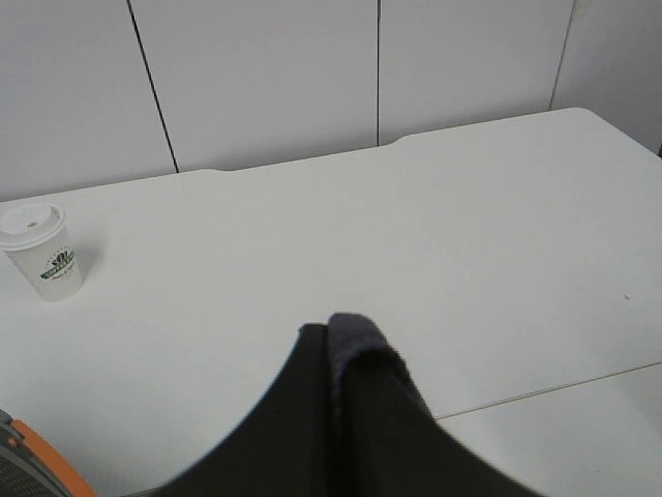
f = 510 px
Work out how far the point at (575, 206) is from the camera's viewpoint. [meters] 0.831 m
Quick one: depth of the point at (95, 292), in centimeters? 74.1 cm
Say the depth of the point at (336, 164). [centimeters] 98.0 cm
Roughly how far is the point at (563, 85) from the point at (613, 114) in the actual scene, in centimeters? 18.1 cm
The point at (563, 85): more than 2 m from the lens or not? No
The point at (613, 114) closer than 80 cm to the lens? No
